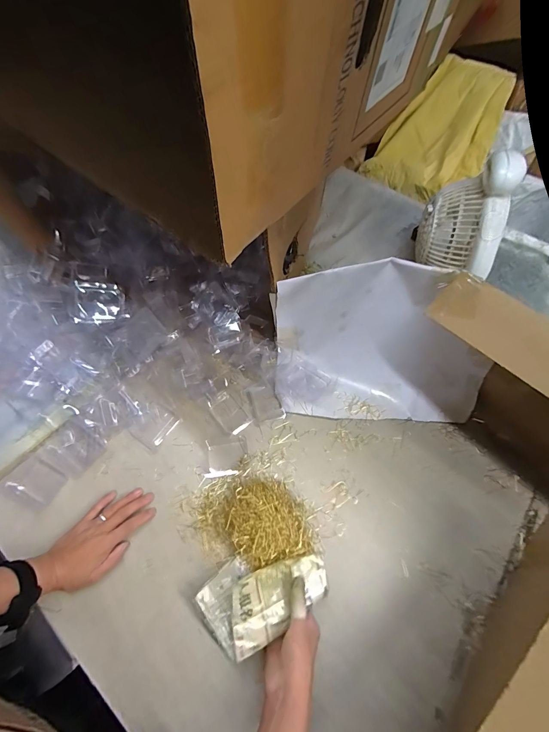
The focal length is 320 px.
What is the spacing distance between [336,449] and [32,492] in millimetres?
524

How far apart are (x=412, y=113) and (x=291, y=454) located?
49.54 inches

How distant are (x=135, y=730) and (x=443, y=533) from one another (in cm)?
50.9

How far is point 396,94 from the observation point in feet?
1.415

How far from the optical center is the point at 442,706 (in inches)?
17.26

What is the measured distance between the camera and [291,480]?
0.560 m

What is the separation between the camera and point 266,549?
0.459 meters

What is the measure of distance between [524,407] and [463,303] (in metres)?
0.279

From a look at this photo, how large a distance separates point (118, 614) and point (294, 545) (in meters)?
0.276

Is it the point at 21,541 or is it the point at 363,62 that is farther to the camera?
the point at 21,541

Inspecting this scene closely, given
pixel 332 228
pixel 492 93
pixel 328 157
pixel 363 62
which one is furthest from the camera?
pixel 492 93

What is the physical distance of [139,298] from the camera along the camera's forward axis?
2.011 ft

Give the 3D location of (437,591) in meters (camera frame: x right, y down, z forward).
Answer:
(0.256, 0.353, 0.502)

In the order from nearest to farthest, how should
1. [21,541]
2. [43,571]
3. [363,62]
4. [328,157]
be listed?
[363,62] → [328,157] → [43,571] → [21,541]

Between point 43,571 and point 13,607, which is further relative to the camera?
point 43,571

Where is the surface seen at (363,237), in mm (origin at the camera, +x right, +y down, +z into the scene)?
(241, -348, 865)

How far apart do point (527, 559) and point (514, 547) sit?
21mm

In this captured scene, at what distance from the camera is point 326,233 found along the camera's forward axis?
0.862 metres

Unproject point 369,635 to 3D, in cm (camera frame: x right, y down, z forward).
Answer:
(14.1, 39.9, 47.4)

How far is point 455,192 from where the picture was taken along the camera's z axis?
632 millimetres

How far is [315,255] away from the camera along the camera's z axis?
2.793 feet

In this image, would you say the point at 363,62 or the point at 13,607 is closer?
the point at 363,62

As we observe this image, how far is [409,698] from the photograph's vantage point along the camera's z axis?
0.438m
